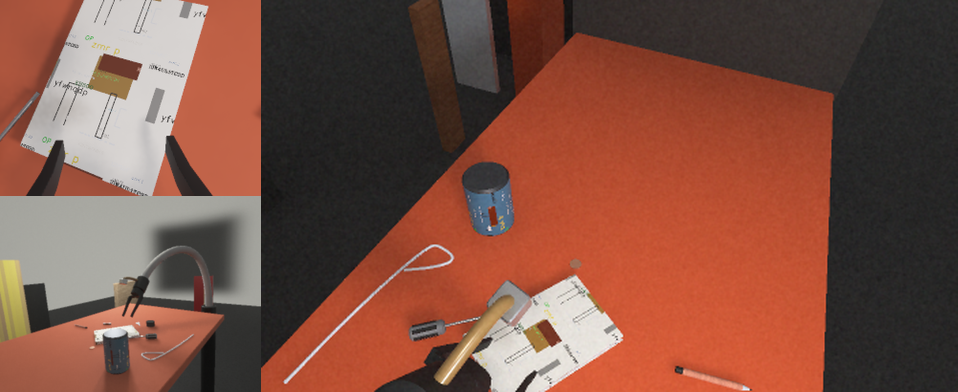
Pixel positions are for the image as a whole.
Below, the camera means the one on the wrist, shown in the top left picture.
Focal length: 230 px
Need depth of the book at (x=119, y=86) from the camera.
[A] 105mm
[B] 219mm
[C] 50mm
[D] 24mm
B
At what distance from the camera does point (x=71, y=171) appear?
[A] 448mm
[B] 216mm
B
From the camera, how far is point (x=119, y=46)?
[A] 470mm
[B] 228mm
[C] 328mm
B
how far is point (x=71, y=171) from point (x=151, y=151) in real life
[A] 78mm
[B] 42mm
A
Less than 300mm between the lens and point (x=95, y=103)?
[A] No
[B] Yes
B
